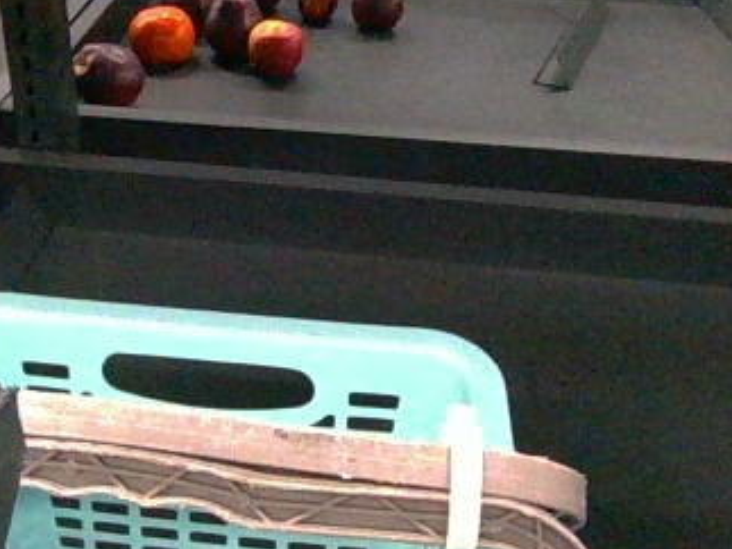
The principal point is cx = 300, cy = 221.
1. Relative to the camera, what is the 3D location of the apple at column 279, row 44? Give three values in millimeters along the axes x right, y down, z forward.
(-27, -228, 1177)
